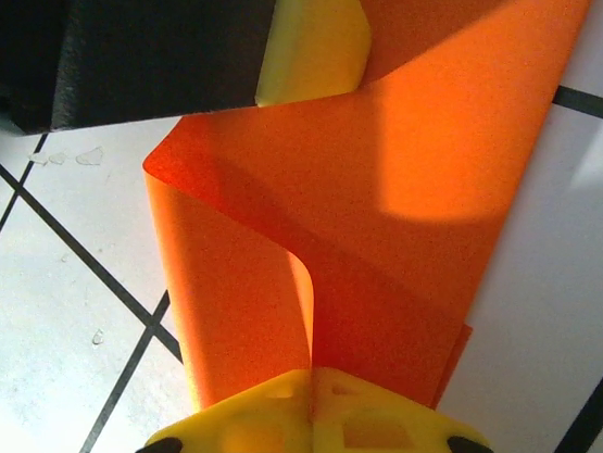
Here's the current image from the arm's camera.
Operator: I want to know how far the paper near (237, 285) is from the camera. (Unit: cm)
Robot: 11.1
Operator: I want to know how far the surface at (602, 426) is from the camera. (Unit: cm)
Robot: 7.4
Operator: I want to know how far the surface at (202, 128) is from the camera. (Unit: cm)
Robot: 12.8
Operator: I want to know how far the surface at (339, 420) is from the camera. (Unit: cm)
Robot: 6.8
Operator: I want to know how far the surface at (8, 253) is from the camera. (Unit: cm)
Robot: 17.3
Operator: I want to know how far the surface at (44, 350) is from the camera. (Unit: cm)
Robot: 15.1
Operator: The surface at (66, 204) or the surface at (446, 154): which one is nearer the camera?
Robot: surface at (446, 154)
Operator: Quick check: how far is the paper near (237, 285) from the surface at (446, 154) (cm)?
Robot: 6.0
